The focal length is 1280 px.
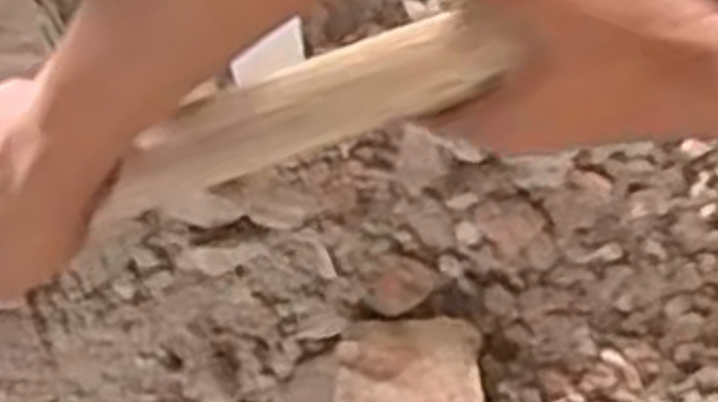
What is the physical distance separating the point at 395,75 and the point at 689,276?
366 mm

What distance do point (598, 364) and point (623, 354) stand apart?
17 mm

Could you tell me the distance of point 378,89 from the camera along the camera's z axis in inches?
18.81

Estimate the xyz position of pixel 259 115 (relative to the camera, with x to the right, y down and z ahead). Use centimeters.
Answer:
(-3.8, -3.3, 48.7)

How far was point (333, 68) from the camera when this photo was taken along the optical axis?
1.584ft

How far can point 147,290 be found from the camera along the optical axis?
2.812 feet

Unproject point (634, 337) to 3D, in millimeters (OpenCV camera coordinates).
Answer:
(170, 84, 789)

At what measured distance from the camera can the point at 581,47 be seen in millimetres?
429

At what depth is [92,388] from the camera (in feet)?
2.886

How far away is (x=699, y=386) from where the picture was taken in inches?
29.84

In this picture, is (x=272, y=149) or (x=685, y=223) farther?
(x=685, y=223)

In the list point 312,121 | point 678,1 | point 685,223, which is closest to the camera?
point 678,1

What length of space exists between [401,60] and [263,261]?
0.387 m

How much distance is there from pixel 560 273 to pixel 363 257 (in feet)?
0.416

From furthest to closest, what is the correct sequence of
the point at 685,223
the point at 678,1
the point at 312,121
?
1. the point at 685,223
2. the point at 312,121
3. the point at 678,1

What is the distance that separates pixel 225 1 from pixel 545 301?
486 millimetres

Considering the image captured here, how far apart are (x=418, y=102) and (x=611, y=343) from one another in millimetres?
364

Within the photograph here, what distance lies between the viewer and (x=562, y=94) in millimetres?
437

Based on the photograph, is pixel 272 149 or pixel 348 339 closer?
pixel 272 149

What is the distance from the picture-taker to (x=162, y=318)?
86.3 centimetres

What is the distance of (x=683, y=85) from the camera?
0.412 metres

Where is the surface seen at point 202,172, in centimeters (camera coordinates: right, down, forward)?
(-6.2, -1.1, 50.4)
